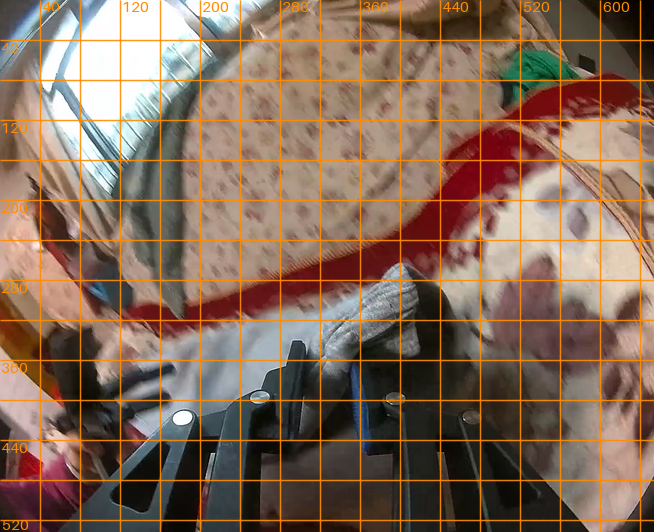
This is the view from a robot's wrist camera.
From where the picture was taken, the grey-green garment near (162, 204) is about 61.5 cm away.
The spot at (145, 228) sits 65.7 cm from the camera.
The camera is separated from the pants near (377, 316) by 10.4 cm.
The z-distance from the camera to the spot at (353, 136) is 44.1 cm.
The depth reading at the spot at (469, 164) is 29.5 cm.
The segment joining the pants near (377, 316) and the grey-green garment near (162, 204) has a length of 74.4 cm.
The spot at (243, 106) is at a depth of 46.6 cm.
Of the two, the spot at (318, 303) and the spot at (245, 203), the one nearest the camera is the spot at (318, 303).
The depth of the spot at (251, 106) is 46.1 cm.
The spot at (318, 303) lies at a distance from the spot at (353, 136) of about 32.0 cm.
